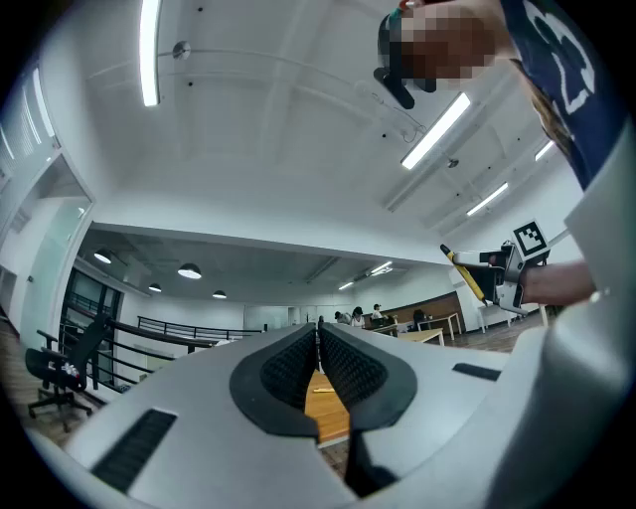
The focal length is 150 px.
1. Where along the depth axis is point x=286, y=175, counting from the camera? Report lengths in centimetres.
247.1 cm.
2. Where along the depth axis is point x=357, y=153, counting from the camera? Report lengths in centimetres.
235.9 cm.
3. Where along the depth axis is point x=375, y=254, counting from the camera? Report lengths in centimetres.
241.5 cm.
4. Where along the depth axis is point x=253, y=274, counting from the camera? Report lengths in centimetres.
663.5 cm.
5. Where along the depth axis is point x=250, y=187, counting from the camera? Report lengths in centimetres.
208.5 cm.
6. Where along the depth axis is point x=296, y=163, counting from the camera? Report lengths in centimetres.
248.2 cm.
